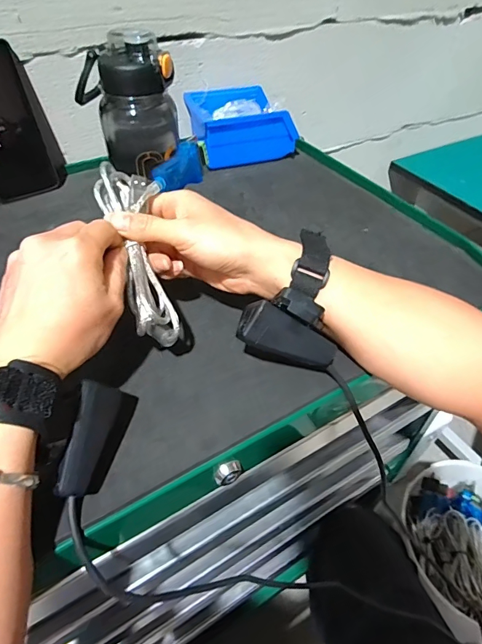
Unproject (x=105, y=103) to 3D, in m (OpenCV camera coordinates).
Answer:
(-0.151, -0.244, 0.464)

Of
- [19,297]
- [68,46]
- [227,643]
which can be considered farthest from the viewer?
[227,643]

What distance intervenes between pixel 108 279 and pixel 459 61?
935mm

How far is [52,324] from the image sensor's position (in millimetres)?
239

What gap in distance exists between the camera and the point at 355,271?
1.050 ft

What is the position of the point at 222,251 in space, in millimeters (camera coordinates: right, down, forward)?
(-14, -52, 306)

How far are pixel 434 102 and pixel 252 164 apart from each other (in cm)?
57.2

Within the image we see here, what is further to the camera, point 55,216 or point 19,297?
point 55,216

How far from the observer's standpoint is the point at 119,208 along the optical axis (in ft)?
1.044

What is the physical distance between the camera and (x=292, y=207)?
504 mm

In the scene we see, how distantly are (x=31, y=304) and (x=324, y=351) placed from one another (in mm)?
195

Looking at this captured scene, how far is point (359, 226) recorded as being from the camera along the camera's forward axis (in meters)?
0.484

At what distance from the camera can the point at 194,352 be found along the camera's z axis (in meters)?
0.352

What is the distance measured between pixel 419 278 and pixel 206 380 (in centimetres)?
24.4

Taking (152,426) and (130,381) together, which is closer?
(152,426)

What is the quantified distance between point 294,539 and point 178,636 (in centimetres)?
25.5

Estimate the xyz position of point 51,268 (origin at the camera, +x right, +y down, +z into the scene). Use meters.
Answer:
(-0.113, -0.032, 0.247)

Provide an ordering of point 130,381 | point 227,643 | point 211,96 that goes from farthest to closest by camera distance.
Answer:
point 227,643 → point 211,96 → point 130,381

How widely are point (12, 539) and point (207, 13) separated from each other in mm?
622

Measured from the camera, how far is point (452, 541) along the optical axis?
797 mm

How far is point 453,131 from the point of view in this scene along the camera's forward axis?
1.034 m

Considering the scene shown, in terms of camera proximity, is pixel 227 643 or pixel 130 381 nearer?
pixel 130 381

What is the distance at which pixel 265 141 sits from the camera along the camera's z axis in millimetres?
579
